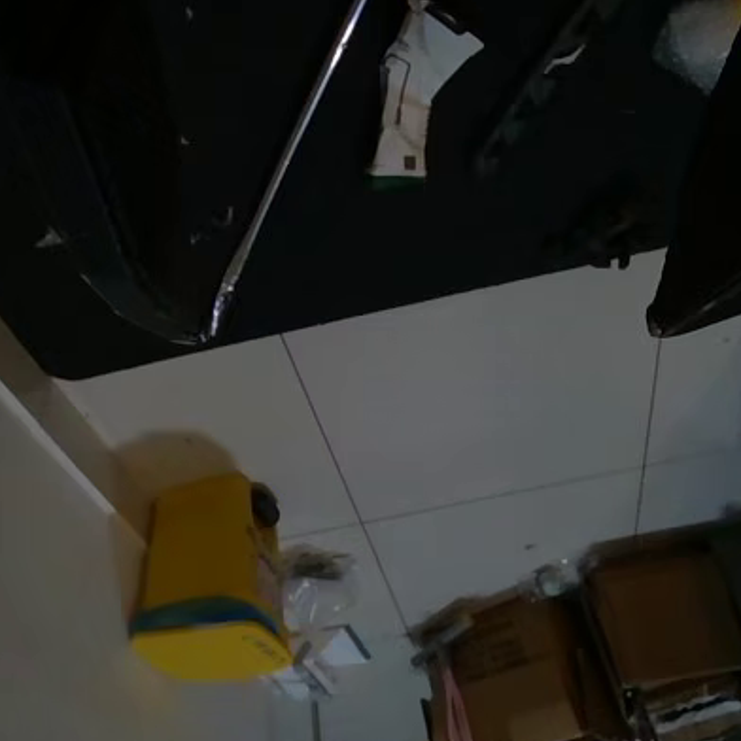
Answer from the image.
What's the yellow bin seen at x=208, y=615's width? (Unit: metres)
0.179
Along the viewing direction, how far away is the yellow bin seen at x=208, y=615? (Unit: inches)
37.3
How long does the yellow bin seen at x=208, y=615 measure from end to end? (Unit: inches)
10.8
